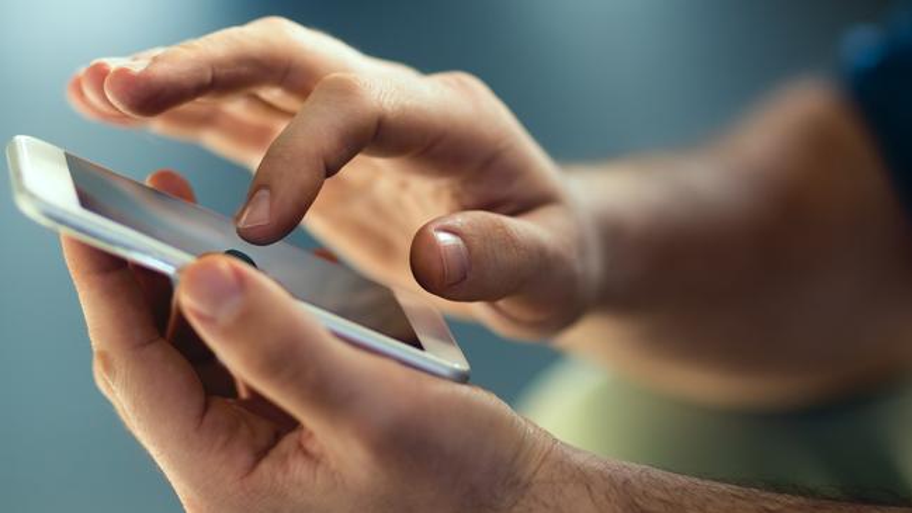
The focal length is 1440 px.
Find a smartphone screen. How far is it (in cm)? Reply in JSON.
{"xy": [224, 238], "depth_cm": 38.5}
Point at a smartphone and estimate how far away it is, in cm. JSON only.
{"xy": [214, 232], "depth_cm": 38.5}
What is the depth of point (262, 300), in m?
0.306
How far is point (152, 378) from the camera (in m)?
0.352
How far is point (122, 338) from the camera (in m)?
0.358
